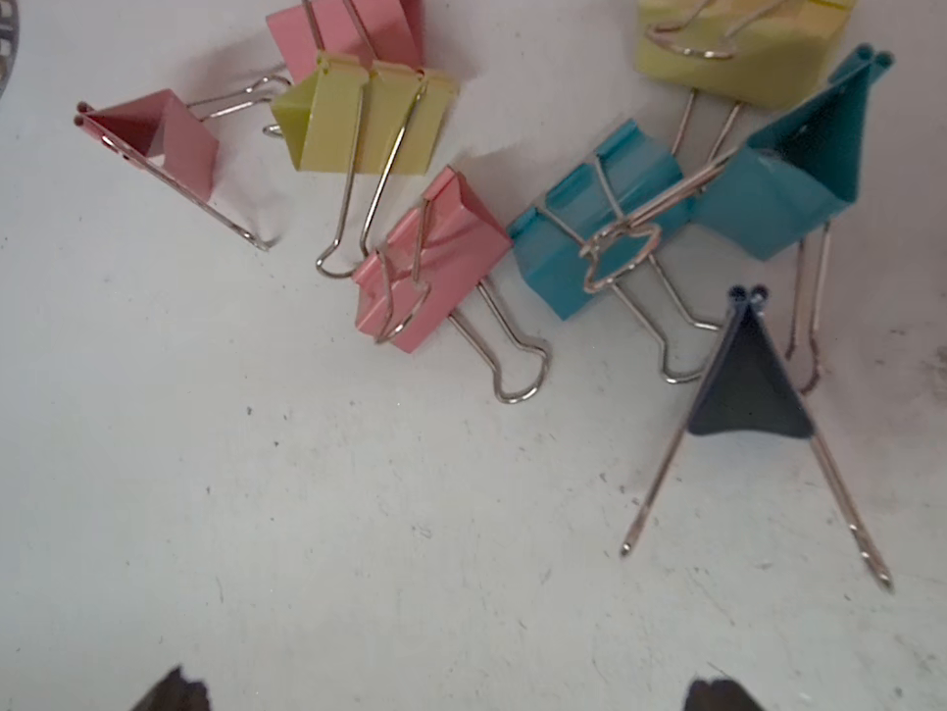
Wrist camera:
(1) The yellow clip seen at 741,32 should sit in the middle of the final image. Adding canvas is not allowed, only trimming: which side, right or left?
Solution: left
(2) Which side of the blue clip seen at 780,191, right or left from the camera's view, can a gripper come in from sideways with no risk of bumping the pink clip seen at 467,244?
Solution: right
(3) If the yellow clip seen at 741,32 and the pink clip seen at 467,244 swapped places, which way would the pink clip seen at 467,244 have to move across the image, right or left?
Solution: right
